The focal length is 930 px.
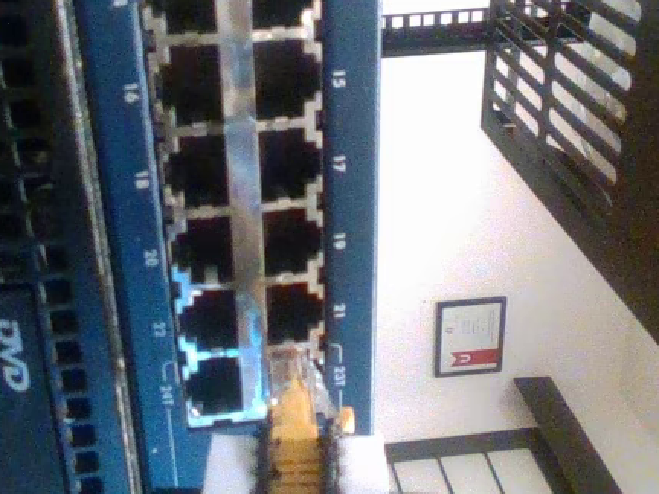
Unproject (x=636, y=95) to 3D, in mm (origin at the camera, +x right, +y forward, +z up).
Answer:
(123, 380, 61)

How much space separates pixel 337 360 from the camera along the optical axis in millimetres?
163

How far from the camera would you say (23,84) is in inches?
4.78

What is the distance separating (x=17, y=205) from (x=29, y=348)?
24 millimetres

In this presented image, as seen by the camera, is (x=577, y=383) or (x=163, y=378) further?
(x=577, y=383)

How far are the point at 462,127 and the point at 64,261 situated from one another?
4035 mm

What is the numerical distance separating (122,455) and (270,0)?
77mm

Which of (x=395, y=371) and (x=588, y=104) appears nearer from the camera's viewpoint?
(x=588, y=104)

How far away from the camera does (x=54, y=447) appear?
148mm

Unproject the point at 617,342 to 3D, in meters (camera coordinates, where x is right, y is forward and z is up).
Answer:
(1.502, 4.921, -0.499)

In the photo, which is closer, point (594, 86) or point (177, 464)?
point (177, 464)

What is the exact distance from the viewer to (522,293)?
15.230ft

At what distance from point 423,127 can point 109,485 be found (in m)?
3.968

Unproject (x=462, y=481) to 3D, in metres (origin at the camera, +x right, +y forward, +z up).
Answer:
(0.662, 4.642, -1.164)

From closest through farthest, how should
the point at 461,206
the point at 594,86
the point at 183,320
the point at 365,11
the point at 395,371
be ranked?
the point at 365,11
the point at 183,320
the point at 594,86
the point at 461,206
the point at 395,371

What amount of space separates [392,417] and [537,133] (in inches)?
183.89

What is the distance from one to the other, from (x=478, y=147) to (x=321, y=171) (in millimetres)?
4069

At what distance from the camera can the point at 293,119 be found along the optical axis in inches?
5.50

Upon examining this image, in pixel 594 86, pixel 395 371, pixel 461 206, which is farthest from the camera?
pixel 395 371

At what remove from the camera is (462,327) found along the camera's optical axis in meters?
4.775

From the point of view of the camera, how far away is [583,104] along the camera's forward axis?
17.11 inches

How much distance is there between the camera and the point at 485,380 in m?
4.994

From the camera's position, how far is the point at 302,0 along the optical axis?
0.430 ft
